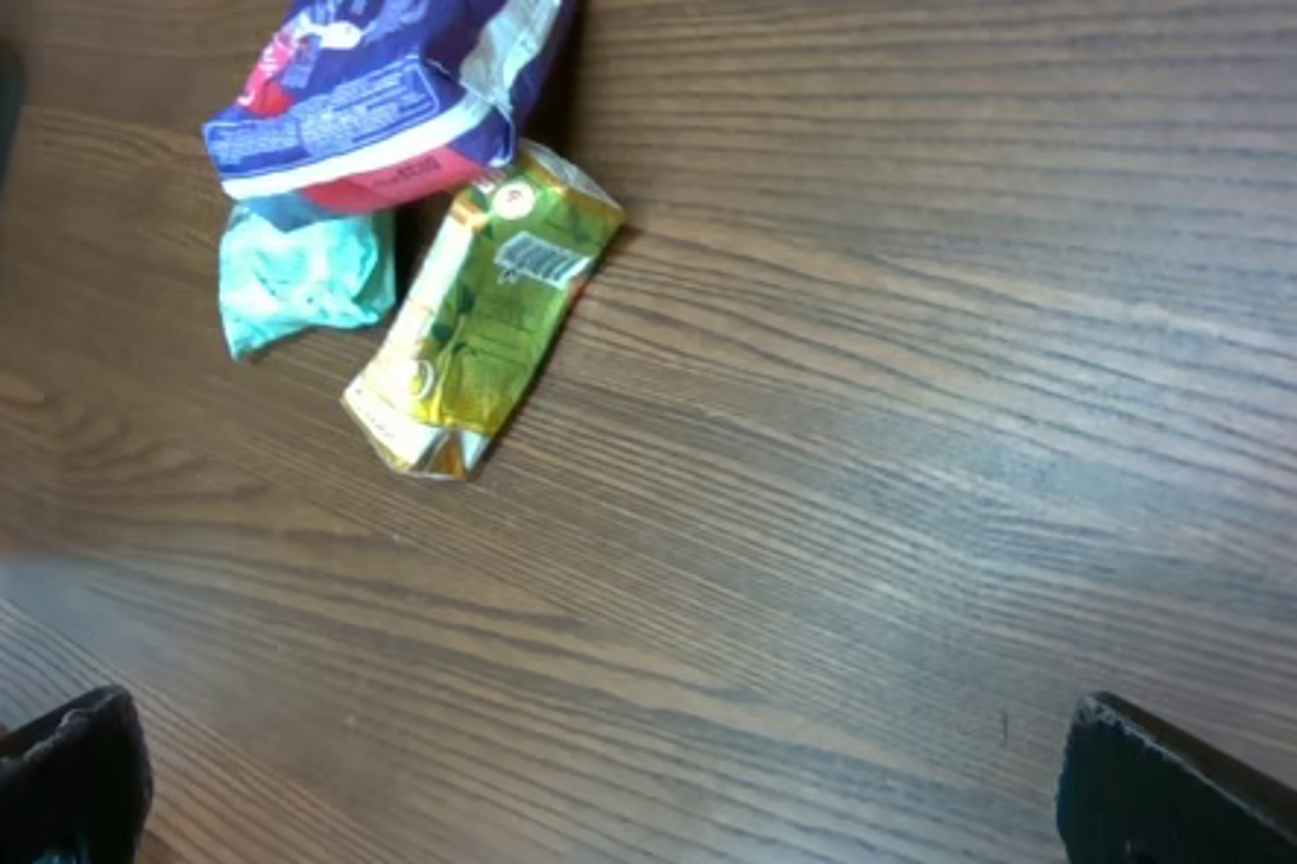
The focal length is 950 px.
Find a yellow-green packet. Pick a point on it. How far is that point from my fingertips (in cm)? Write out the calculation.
Where the fingertips would meet: pixel (595, 742), depth ≈ 9.5 cm
Yellow-green packet: pixel (531, 221), depth ≈ 35.1 cm
Ahead = object depth - fingertip depth = 35.1 - 9.5 = 25.6 cm
Right of the fingertips ≈ -2.4 cm
Down from the fingertips ≈ -9.9 cm
Distance = √(ahead² + right² + down²) = √(25.6² + (-2.4)² + (-9.9)²) = 27.6 cm
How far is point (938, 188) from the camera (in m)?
0.335
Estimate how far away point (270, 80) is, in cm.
35.4
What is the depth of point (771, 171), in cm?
36.4
